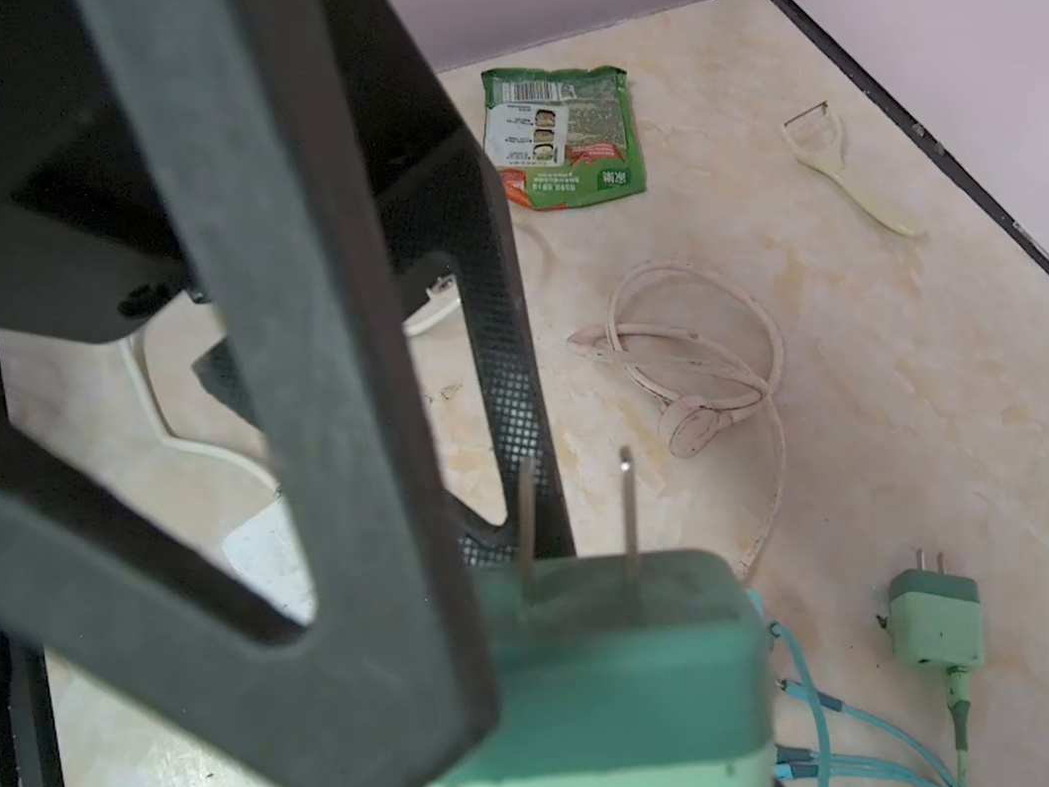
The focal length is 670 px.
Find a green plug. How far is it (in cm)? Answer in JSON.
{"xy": [936, 635], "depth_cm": 35.7}
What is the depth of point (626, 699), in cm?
6.8
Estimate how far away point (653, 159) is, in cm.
55.1
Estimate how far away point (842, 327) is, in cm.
48.3
